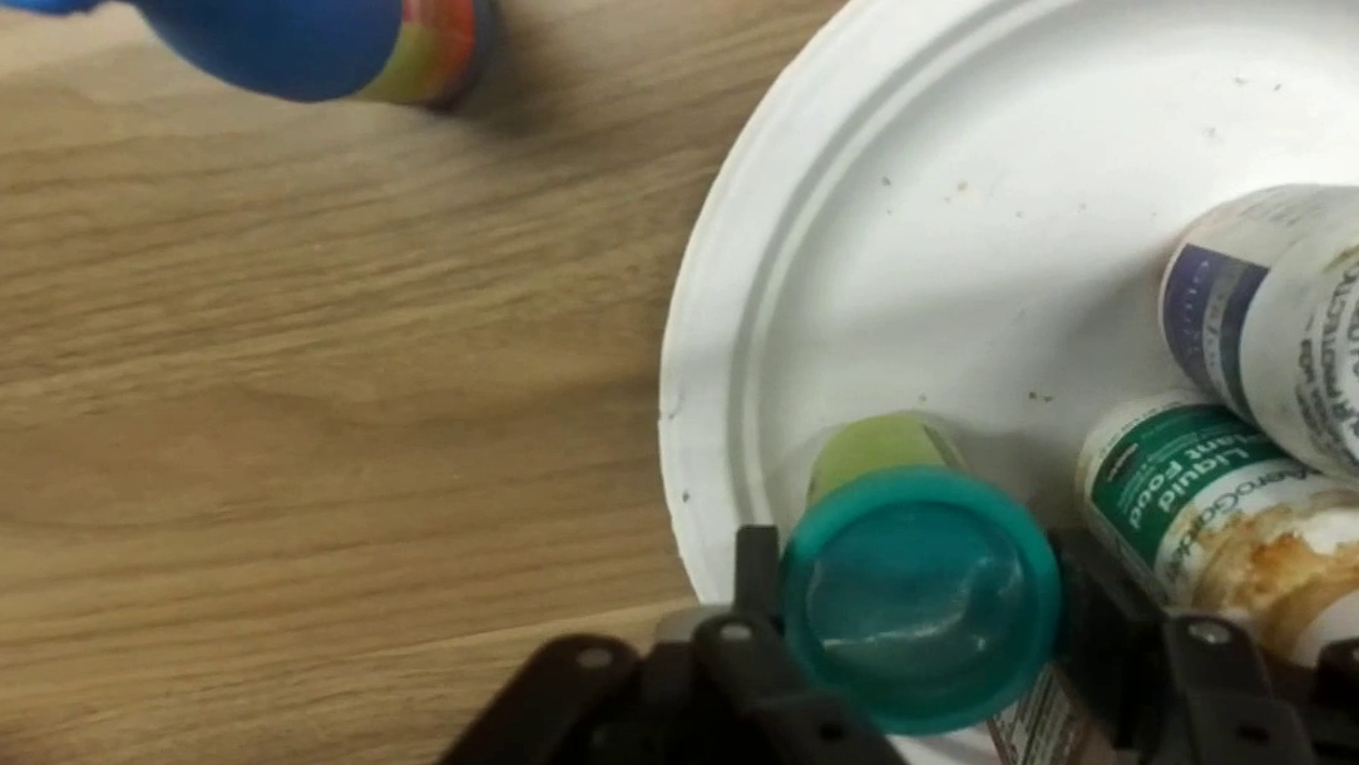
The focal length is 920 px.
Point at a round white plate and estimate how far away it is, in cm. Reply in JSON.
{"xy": [983, 251], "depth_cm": 20.1}
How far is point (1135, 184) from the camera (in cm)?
19.5
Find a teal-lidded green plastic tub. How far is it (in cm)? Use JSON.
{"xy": [920, 601], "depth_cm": 17.1}
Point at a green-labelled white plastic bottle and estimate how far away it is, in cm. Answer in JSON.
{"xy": [1283, 539], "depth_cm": 14.0}
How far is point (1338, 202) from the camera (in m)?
0.149
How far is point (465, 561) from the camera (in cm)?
23.5
